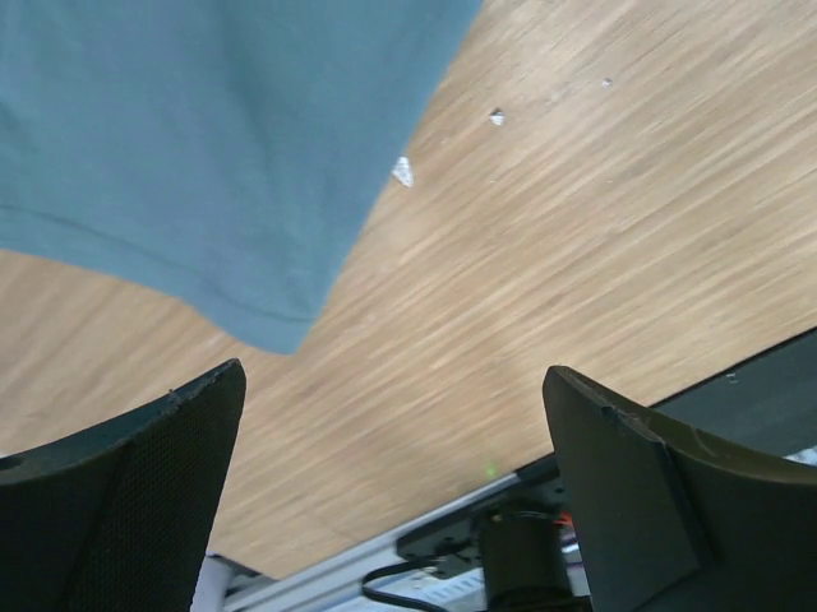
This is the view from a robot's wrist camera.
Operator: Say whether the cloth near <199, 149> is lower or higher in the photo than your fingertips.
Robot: higher
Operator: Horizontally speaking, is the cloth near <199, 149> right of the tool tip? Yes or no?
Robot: no
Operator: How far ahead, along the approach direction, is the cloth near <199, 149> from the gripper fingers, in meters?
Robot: 0.112 m
